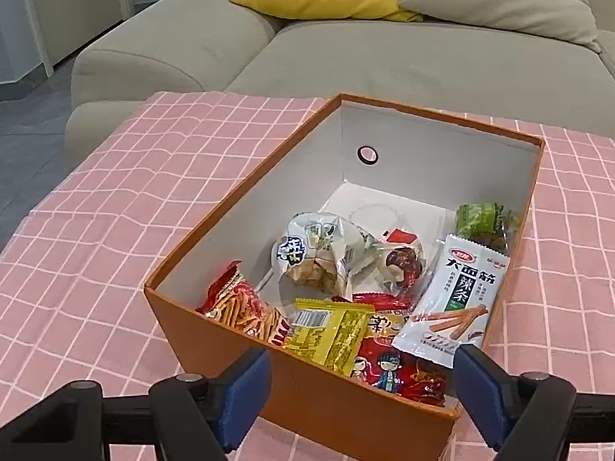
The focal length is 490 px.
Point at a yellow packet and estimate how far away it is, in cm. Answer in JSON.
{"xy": [330, 333], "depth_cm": 35.7}
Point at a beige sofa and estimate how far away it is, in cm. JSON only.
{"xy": [425, 65], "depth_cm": 80.2}
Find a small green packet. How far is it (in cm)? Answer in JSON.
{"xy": [480, 218], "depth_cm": 44.7}
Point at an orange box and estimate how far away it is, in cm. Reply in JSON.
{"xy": [359, 411], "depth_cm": 26.8}
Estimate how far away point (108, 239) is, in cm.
48.7
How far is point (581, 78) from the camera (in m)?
0.80
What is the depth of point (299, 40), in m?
0.91
